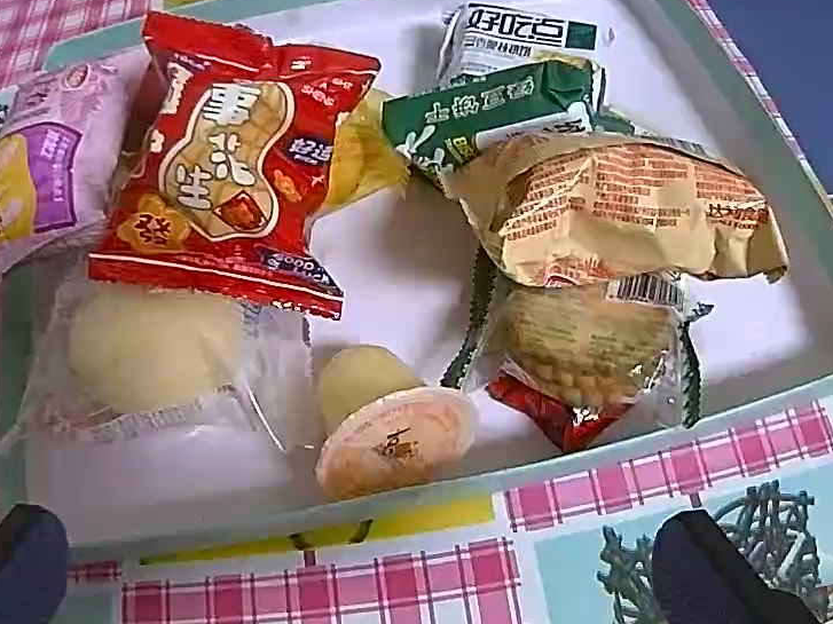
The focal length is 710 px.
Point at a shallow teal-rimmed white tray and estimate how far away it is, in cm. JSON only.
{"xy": [778, 140], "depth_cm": 23.2}
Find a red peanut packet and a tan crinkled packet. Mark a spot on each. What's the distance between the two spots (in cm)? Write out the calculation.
Red peanut packet: at (234, 168), depth ≈ 18.2 cm
Tan crinkled packet: at (629, 208), depth ≈ 18.1 cm
Offset across the image ≈ 10.7 cm
Depth offset = 18.2 - 18.1 = 0.1 cm
Total distance = sqrt(offset across the image^2 + depth offset^2) = sqrt(10.7^2 + 0.1^2) = 10.7 cm
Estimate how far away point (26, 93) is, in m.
0.236
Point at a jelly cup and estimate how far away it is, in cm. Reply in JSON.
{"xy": [394, 432], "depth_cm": 18.5}
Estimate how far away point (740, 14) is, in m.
0.311
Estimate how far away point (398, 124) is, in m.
0.235
